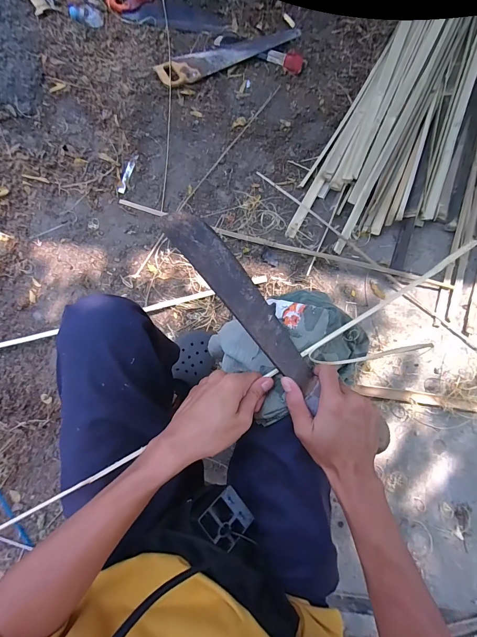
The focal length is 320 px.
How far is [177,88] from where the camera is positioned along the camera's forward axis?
3.718 feet

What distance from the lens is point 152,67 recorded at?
45.18 inches

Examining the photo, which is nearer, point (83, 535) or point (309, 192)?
point (83, 535)

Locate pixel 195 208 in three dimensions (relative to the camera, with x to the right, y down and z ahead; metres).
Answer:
(-0.138, -0.355, 1.030)

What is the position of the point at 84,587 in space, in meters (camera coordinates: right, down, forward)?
(-0.152, 0.267, 0.316)

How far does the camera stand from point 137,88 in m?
1.13

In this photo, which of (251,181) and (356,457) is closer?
(356,457)

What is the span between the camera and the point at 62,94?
111.6 centimetres

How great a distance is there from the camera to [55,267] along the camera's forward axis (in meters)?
0.98

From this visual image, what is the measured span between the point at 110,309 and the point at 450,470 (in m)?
0.89

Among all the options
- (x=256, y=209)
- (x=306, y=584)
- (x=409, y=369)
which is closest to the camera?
(x=306, y=584)

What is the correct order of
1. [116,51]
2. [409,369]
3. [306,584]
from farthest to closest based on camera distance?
[116,51]
[409,369]
[306,584]

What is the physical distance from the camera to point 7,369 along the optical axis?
0.91 m

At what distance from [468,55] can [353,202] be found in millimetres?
678

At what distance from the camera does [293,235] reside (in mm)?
995

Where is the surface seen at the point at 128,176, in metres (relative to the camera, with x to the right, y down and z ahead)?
(-0.368, -0.473, 1.064)

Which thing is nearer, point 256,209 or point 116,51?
point 256,209

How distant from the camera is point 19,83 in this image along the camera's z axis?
1092mm

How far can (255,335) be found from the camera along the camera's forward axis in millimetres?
368

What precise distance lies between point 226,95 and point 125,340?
3.660 ft

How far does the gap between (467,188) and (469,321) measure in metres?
0.44

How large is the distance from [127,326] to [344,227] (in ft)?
2.67

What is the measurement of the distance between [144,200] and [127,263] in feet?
0.74
